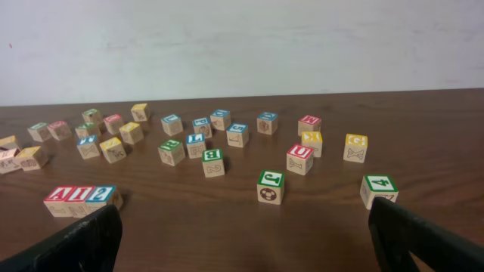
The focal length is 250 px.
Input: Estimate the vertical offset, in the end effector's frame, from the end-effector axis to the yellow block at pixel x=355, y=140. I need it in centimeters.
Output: 9.0 centimeters down
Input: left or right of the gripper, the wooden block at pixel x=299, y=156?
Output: right
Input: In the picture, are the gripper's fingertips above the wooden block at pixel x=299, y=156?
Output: nope
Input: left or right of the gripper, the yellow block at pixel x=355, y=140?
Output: right
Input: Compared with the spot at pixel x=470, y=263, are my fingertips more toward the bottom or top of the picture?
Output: top
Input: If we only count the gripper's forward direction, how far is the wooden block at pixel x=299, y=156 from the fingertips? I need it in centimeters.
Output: 23.4 centimeters
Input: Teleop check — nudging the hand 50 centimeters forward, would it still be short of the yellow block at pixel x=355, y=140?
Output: nope
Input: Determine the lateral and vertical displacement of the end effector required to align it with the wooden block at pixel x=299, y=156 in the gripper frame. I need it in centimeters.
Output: 8.4 centimeters to the right, 10.2 centimeters down
